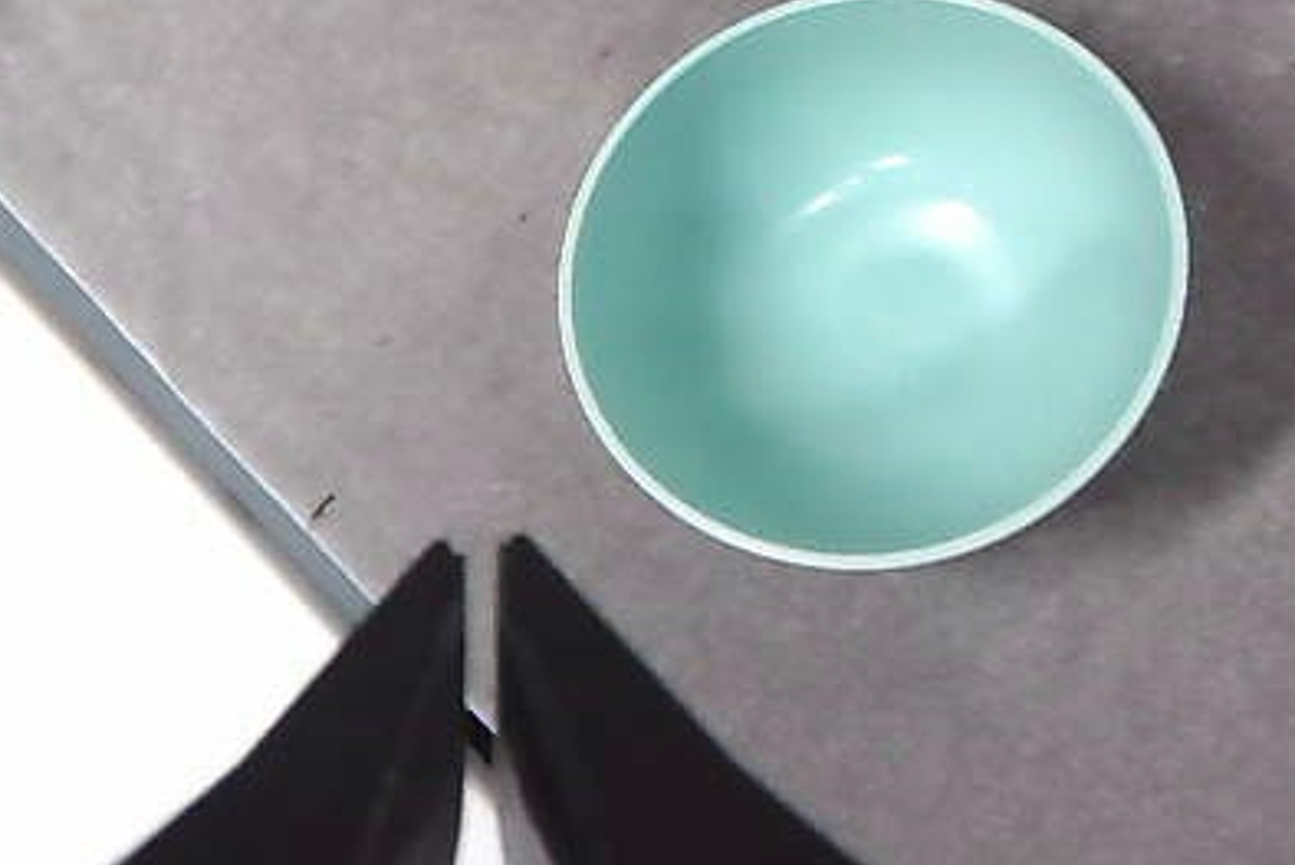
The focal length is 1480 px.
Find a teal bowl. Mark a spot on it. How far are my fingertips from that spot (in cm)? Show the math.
Where the fingertips would meet: at (484, 588), depth: about 12.3 cm
Teal bowl: at (875, 277), depth: about 33.8 cm
Forward = object depth - fingertip depth = 33.8 - 12.3 = 21.5 cm
Right of the fingertips: about 9.1 cm
Down from the fingertips: about -1.9 cm
Distance = sqrt(forward^2 + right^2 + down^2) = sqrt(21.5^2 + 9.1^2 + (-1.9)^2) = 23.4 cm
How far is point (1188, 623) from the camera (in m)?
0.292
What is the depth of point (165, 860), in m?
0.076
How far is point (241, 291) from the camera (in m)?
0.419
